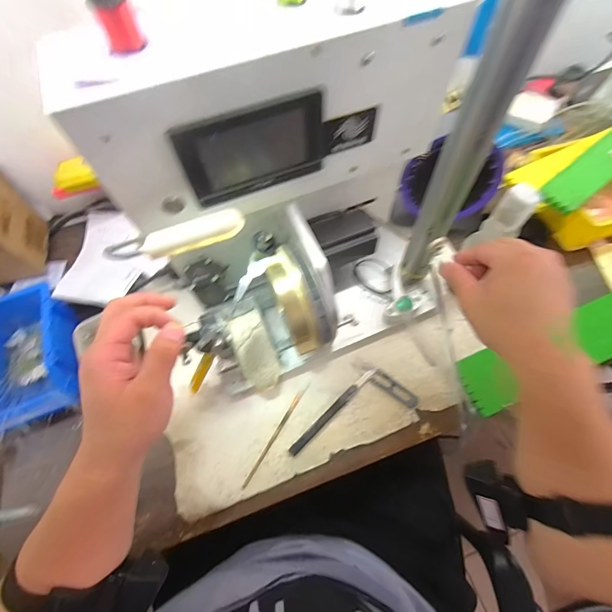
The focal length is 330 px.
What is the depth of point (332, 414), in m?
0.450
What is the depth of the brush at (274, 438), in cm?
44.4
